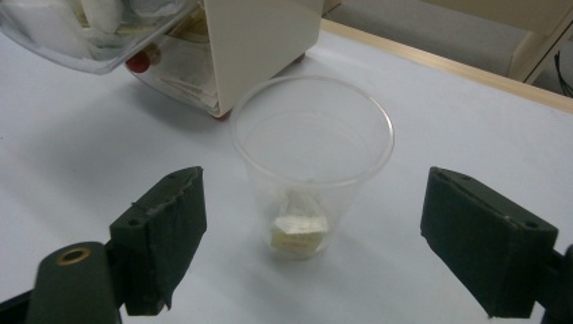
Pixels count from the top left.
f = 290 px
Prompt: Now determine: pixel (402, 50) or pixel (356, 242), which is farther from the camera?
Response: pixel (402, 50)

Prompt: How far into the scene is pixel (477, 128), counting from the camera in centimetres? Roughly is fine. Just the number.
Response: 28

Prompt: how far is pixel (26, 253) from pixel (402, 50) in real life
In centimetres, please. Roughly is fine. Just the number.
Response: 44

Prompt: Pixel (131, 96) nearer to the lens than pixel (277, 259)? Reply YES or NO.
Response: NO

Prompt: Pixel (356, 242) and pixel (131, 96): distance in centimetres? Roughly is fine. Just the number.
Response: 24

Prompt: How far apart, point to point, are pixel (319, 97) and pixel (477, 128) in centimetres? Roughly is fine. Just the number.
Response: 20

